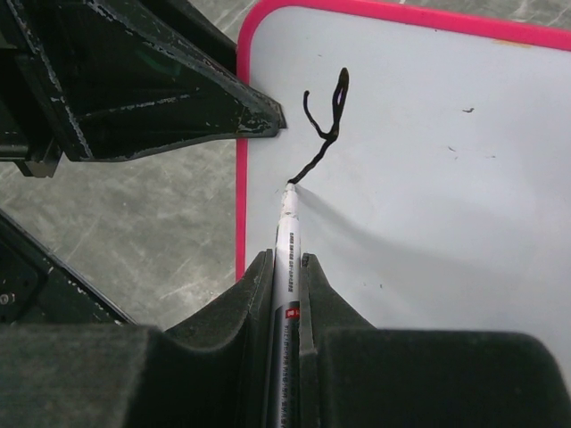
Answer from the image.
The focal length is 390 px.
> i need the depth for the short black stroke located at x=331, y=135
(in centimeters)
Approx. 17.3 centimetres.
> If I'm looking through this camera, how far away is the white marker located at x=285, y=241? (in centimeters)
Approx. 14.9 centimetres.
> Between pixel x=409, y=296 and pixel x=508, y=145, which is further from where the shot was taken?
Pixel x=409, y=296.
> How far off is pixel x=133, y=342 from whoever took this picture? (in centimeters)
Approx. 3.9 centimetres.
